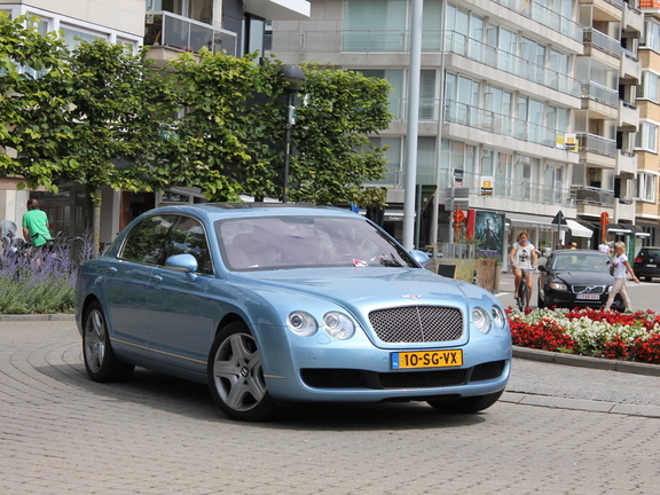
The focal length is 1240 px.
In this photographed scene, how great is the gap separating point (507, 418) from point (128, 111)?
19224 millimetres

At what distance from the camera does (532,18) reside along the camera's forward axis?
6583cm

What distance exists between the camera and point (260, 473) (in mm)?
6724

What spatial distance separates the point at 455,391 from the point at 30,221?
53.3 feet

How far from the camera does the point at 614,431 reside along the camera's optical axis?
9.05 metres

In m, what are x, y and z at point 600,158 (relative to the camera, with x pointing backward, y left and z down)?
(-77.44, -16.84, -5.52)

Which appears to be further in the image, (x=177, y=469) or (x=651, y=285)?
(x=651, y=285)

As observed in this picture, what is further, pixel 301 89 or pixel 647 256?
pixel 647 256

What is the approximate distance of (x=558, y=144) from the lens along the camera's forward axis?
70097 mm

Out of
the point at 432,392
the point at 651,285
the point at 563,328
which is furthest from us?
the point at 651,285

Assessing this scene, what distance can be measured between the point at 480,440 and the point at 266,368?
151 centimetres

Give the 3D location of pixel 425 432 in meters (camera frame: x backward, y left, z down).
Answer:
(-8.50, -0.65, 1.26)

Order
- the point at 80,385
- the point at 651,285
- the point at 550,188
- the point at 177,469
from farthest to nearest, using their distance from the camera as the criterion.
the point at 550,188, the point at 651,285, the point at 80,385, the point at 177,469

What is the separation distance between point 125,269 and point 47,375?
1426 millimetres

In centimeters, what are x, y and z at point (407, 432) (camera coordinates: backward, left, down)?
(-846, -53, 126)

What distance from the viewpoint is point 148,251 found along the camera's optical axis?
1068cm

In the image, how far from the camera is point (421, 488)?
6433mm

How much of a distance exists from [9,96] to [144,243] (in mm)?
14906

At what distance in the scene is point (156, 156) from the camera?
92.5 ft

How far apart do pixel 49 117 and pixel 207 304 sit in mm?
16907

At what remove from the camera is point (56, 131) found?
82.5 ft

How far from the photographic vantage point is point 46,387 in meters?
10.4

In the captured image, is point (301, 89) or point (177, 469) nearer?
point (177, 469)
